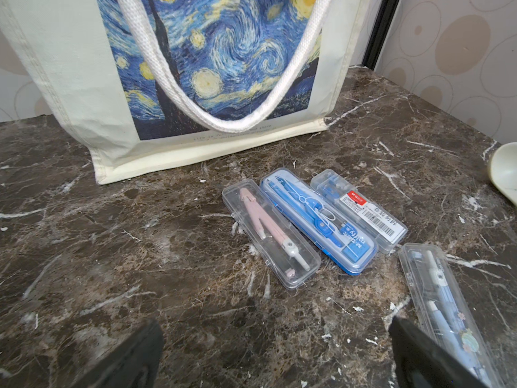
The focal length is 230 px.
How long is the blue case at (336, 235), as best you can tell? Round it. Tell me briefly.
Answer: Around 16 centimetres, longest side.
